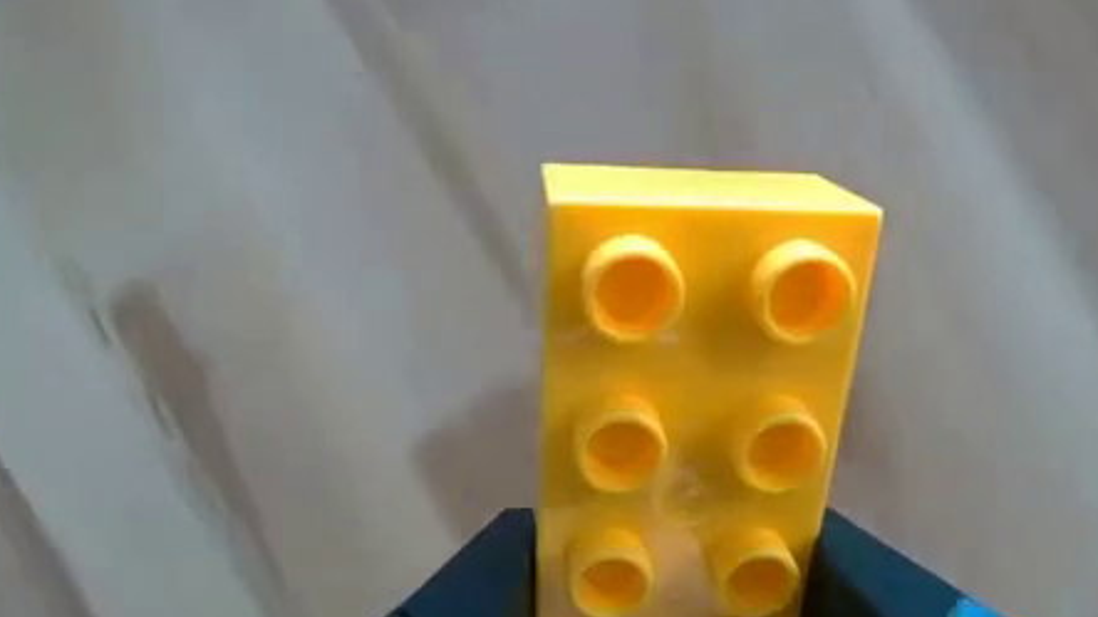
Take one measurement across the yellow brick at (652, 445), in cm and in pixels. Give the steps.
Actual size ≈ 2.9 cm
Edge pixels: (543, 443), (835, 450)
Size in the image = √((835 − 543)² + (450 − 443)²) = 292 px
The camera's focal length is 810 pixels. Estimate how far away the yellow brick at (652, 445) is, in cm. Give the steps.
Depth = focal length × actual size ÷ size in the image = 810 × 2.9 ÷ 292 = 8.0 cm
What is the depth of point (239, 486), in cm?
18.1
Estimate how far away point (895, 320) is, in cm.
15.7
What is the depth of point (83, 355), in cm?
18.3
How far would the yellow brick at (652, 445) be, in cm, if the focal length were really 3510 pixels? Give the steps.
Depth = focal length × actual size ÷ size in the image = 3510 × 2.9 ÷ 292 = 34.9 cm
